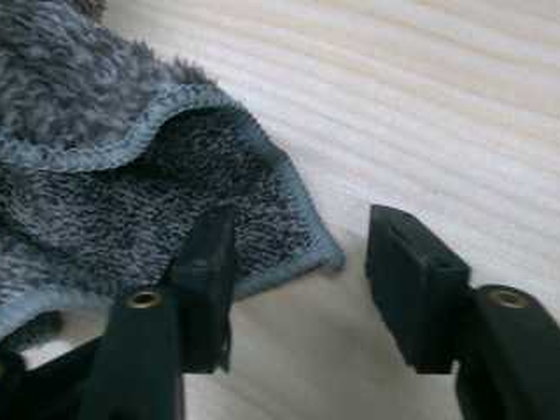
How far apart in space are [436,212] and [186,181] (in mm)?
76

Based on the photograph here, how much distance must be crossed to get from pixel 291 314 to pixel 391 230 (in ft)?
0.141

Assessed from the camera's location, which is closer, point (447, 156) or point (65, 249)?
point (65, 249)

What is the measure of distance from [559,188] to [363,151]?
0.199 feet

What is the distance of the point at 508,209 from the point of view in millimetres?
118

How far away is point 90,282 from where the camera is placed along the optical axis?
0.091m

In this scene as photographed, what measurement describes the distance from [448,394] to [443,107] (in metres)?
0.089

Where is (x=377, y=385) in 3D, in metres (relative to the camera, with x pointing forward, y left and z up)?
(0.104, -0.026, -0.048)

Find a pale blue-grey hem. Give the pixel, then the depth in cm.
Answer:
(72, 158), 7.9 cm

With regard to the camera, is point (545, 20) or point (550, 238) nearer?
point (550, 238)

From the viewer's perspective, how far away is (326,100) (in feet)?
0.433

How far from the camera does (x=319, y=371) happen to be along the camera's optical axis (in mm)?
106

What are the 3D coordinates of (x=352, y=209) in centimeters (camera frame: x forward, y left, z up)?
(12.0, -2.3, 0.0)

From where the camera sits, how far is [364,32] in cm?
14.0

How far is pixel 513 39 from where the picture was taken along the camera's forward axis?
0.448ft

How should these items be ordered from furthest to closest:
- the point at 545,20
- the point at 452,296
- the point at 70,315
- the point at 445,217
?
the point at 545,20 → the point at 445,217 → the point at 70,315 → the point at 452,296

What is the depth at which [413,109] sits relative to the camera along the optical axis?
13.0 centimetres

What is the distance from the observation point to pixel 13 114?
77 millimetres
